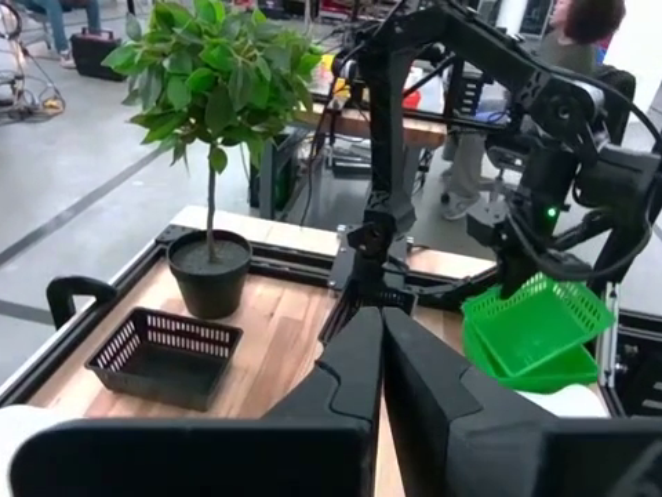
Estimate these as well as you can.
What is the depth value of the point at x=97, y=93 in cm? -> Along the camera's viewing axis, the point at x=97, y=93 is 447.9 cm out.
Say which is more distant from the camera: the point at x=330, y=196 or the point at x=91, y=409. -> Looking at the point at x=330, y=196 and the point at x=91, y=409, the one further back is the point at x=330, y=196.
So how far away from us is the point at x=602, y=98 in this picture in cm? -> From the viewpoint of this photo, the point at x=602, y=98 is 47.3 cm away.
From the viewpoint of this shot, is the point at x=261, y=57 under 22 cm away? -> no
